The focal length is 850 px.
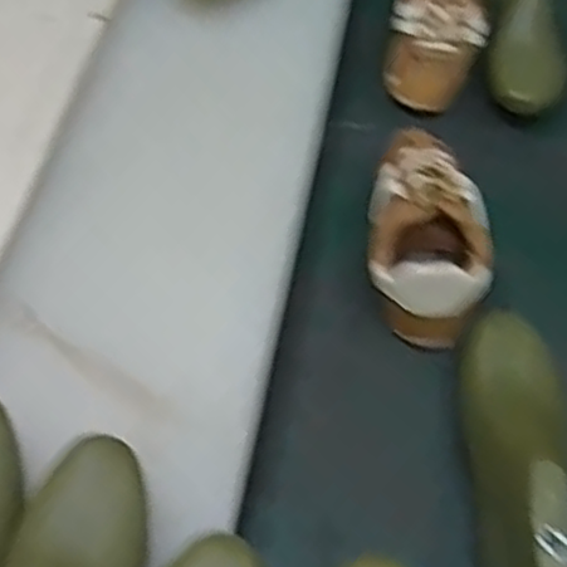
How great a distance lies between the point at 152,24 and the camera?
0.80 metres

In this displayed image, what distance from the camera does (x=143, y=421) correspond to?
2.001 ft

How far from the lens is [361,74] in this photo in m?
0.91

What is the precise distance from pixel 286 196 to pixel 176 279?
121 millimetres

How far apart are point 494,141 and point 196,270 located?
38.3cm

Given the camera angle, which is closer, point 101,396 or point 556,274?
point 101,396

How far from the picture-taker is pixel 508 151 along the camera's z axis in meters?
0.85

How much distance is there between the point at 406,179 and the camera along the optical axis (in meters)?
0.75

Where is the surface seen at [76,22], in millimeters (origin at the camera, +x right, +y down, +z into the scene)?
(-221, -279, 887)

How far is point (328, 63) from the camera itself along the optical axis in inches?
33.99

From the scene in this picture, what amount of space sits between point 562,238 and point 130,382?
412 millimetres

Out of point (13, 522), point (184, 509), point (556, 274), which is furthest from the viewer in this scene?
point (556, 274)

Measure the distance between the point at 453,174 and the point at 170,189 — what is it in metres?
0.27

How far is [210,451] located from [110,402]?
8.0 centimetres

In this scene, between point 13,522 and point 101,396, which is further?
point 101,396

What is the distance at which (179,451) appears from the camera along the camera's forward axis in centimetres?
60.4

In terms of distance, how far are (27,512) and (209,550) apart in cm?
11.5

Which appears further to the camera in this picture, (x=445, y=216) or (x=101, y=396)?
(x=445, y=216)

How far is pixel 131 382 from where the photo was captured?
615 millimetres

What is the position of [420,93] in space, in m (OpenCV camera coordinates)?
(0.143, -0.199, 0.891)

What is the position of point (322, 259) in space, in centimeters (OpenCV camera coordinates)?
(3.4, -2.1, 75.2)

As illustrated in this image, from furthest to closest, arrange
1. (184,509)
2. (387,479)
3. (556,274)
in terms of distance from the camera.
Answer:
(556,274)
(387,479)
(184,509)

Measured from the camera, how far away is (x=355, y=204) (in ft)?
2.63
